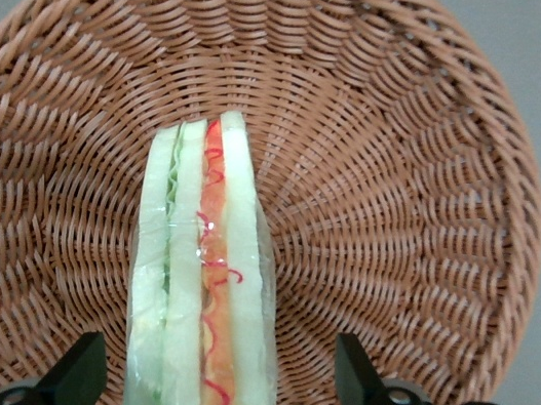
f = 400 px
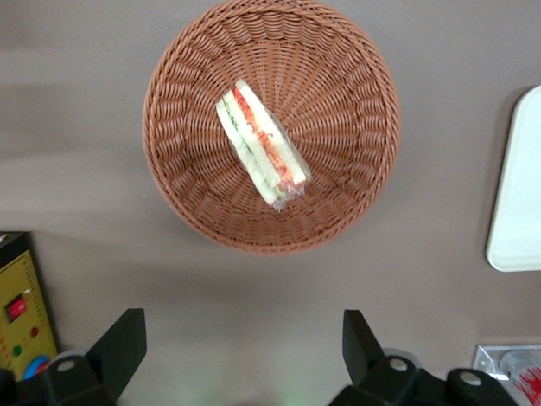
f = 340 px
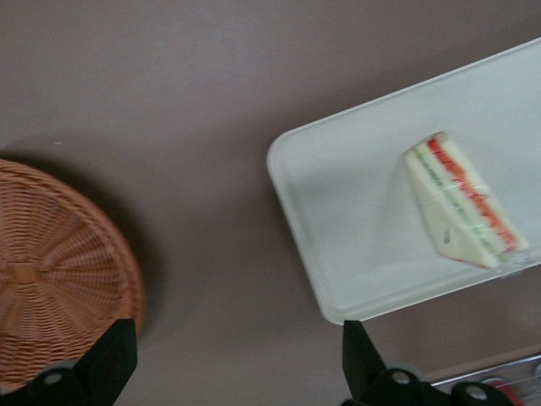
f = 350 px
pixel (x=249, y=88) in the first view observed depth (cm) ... 21.7
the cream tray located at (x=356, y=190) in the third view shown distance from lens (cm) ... 40.9
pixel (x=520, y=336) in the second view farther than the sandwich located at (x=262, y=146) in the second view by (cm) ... 21.3
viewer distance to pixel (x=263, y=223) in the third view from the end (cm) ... 17.9
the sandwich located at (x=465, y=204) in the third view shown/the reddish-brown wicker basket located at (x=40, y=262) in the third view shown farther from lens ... reddish-brown wicker basket
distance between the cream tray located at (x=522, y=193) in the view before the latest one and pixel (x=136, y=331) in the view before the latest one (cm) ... 53.1
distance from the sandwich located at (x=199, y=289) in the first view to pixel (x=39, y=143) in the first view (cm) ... 13.2
